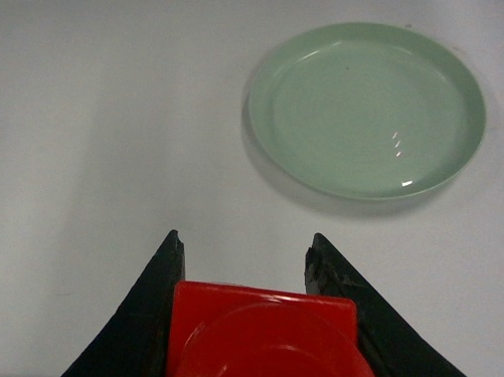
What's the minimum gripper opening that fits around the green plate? Just about 0.187 metres.
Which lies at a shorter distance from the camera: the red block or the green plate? the red block
